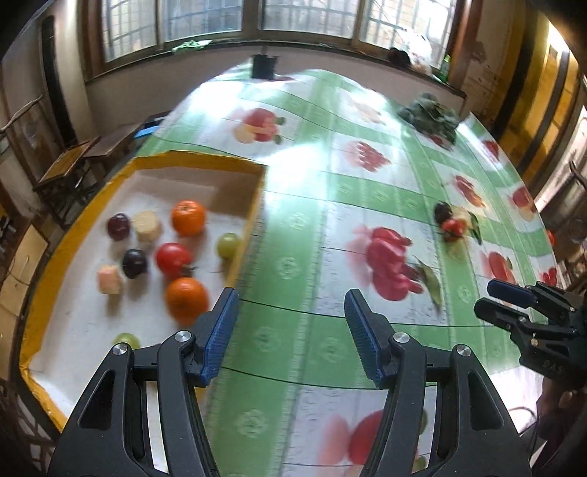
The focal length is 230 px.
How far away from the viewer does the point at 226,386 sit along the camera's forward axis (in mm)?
136

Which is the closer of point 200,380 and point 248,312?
point 200,380

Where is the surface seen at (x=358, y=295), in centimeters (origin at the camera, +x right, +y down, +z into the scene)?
(3.4, 2.8, 10.7)

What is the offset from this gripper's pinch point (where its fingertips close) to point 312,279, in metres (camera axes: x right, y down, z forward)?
(0.020, 0.000, 0.067)

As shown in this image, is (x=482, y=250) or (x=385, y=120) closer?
(x=482, y=250)

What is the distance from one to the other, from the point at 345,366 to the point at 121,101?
76.50 inches

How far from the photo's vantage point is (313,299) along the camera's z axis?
186 millimetres

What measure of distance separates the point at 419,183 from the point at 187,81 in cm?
146.3

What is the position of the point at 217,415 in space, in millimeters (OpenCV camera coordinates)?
(-53, 127, 121)

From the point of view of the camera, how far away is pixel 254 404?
13.0cm

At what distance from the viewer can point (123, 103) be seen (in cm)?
109.5

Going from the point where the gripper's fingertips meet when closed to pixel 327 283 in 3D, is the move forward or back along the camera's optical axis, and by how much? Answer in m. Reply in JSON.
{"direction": "forward", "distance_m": 0.065}

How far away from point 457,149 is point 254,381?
2.179ft

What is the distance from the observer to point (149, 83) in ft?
3.374

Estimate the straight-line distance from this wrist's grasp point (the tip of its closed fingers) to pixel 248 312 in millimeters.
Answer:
60

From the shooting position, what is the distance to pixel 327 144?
345 mm

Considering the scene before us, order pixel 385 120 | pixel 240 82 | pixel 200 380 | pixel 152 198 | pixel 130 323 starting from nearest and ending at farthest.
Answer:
pixel 200 380, pixel 130 323, pixel 152 198, pixel 240 82, pixel 385 120

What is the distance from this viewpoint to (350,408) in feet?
0.430

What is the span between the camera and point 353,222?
0.801ft

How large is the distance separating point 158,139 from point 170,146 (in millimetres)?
29

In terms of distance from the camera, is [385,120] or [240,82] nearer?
[240,82]

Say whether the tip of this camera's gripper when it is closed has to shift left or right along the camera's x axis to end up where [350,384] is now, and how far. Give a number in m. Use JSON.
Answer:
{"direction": "right", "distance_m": 0.046}

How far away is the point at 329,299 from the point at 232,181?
163mm

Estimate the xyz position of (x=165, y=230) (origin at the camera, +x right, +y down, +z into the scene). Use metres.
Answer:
(-0.131, -0.010, 0.210)

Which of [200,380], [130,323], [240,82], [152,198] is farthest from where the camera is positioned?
[240,82]

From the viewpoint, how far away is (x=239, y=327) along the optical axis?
16.5 centimetres

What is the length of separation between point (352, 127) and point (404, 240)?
10.87 inches
